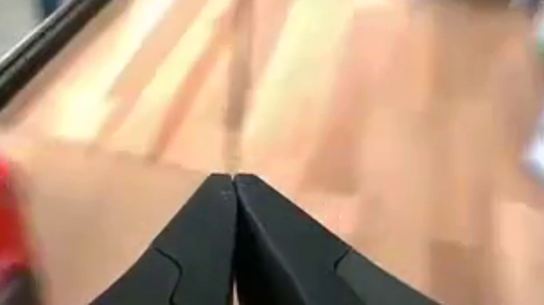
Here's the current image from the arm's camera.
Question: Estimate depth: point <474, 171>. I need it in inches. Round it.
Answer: 17 inches

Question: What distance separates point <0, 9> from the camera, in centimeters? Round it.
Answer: 227 centimeters

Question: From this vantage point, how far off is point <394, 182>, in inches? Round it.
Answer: 16 inches

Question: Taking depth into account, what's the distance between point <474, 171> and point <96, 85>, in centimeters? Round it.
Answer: 30 centimeters

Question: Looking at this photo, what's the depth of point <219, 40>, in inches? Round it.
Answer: 21 inches

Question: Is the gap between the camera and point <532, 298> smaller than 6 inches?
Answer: no

